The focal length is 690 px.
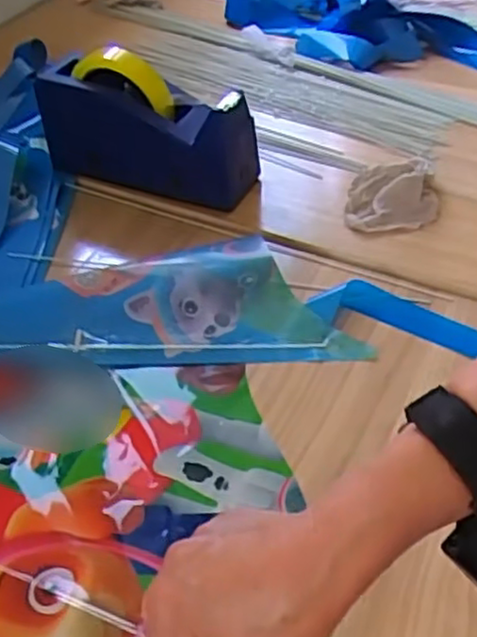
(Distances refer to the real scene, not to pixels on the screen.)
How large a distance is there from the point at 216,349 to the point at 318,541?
0.787 ft

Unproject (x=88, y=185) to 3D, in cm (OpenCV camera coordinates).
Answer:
(-14.6, -13.0, 67.6)

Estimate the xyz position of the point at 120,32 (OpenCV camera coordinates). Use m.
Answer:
(-0.160, -0.387, 0.929)

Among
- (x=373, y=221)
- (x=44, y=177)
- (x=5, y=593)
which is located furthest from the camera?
(x=44, y=177)

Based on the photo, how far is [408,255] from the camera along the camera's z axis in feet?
1.887

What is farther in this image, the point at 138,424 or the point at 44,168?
the point at 44,168

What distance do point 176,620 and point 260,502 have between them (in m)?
0.135

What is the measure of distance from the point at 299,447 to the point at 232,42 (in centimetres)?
59.4

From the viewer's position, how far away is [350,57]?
786mm

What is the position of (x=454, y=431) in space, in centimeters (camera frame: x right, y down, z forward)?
(9.2, 4.8, 29.4)

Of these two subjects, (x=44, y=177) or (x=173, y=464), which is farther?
(x=44, y=177)

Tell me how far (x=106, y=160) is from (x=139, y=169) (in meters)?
0.038

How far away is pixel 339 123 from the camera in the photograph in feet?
2.364

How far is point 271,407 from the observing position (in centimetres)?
48.8

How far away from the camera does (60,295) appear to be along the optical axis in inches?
21.51

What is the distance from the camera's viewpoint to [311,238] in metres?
0.598

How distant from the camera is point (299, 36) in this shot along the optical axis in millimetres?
858

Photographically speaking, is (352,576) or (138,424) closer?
(352,576)

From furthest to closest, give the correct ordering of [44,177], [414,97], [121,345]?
[414,97], [44,177], [121,345]

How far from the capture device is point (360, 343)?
512mm

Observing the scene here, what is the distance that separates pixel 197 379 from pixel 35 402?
11.5 centimetres

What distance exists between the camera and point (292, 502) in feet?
1.430

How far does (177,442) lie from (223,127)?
27.6 cm
